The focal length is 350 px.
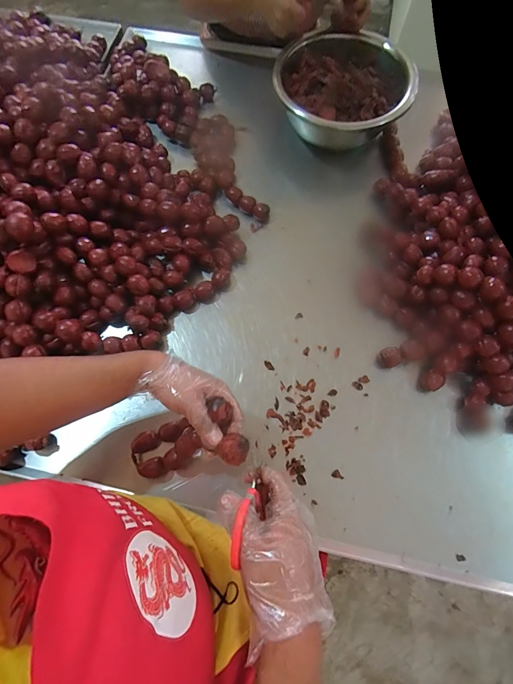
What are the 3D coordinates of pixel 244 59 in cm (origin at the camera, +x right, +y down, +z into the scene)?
(-3.2, -71.7, 88.0)

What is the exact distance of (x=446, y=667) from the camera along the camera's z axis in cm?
112.7

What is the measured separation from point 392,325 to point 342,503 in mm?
321

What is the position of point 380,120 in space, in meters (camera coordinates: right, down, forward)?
(0.240, -0.429, 0.672)

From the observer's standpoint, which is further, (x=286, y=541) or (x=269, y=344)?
(x=269, y=344)

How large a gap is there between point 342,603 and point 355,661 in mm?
163

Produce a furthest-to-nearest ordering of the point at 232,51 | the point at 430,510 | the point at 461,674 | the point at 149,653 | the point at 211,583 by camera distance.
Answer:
the point at 461,674, the point at 232,51, the point at 430,510, the point at 211,583, the point at 149,653

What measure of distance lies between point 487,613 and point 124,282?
5.089 feet

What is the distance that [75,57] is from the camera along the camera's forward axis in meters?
0.752

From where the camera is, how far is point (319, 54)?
0.747m

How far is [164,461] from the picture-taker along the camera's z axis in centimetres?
54.8

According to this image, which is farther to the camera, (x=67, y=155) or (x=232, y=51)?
(x=232, y=51)

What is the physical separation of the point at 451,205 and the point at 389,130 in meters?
0.251

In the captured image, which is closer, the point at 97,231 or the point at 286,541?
the point at 286,541

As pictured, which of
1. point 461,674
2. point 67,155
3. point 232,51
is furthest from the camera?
point 461,674

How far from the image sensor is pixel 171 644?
277mm

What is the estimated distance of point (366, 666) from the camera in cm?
113.1

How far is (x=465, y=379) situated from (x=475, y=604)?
107.1cm

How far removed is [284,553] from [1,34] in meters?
1.036

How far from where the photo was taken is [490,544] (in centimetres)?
54.0

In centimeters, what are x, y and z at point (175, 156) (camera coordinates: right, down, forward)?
(-18.6, -42.8, 80.0)

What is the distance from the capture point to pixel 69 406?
428mm

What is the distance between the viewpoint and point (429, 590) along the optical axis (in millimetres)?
1211
